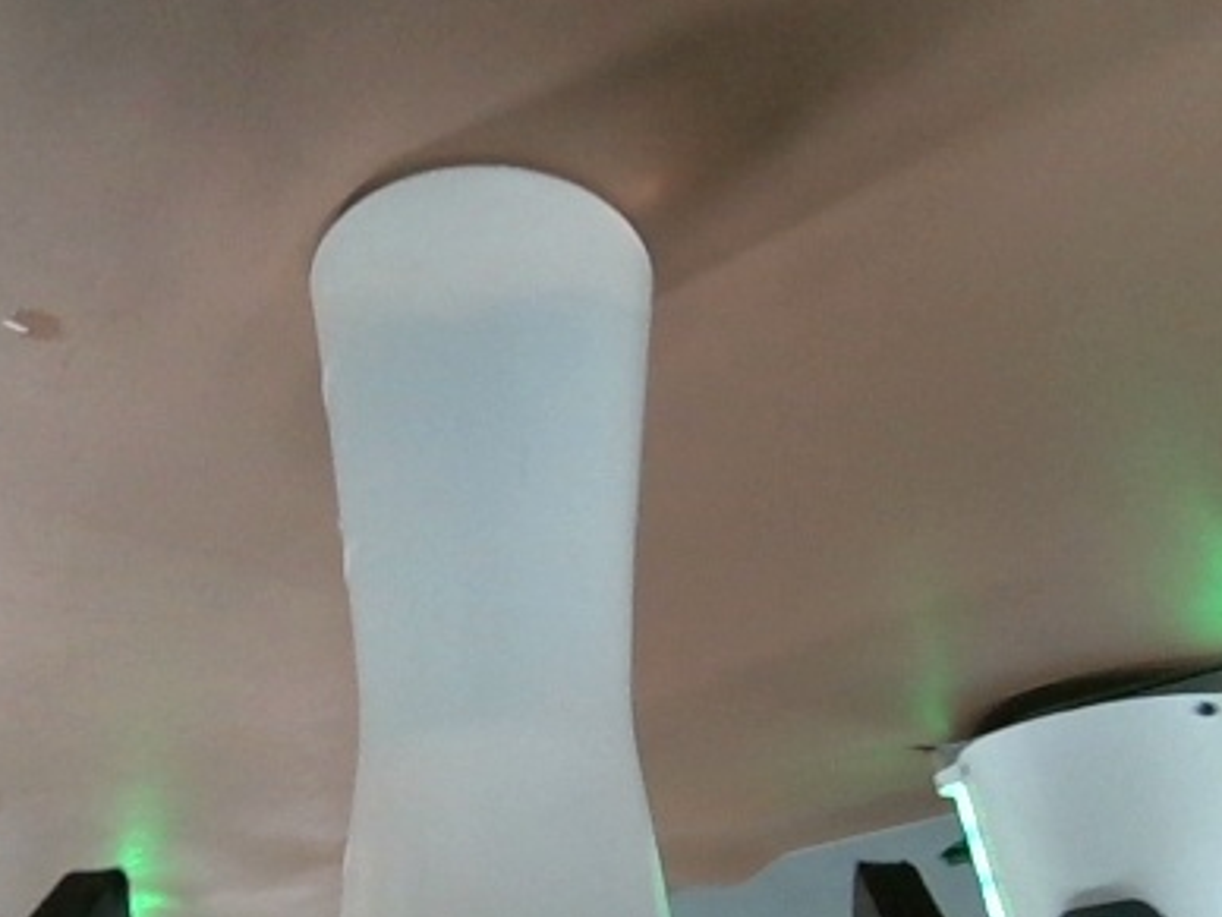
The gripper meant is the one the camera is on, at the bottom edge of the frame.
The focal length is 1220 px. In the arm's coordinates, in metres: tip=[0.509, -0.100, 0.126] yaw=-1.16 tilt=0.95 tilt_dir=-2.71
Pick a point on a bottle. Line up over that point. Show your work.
Bottle: at (492, 653)
Spot straight below the gripper: (483, 168)
Offset right in the image ≈ -0.001 m
Offset up in the image ≈ -0.014 m
Image right, in the arm's axes = (cos(yaw), sin(yaw)) = (cos(-1.16), sin(-1.16)) = (0.399, -0.917)
Image up, in the arm's axes = (-sin(yaw), cos(yaw)) = (0.917, 0.399)
Move = offset right × image right + offset up × image up = -0.001 × (0.399, -0.917) + (-0.014) × (0.917, 0.399) = (-0.013, -0.005) m
New position = tip + move = (0.509, -0.100) + (-0.013, -0.005) = (0.496, -0.105) m
Length of the move = √((-0.013)² + (-0.005)²) = 0.014 m
Already lined up (within 0.02 m)? 0.014 < 0.02, so yes
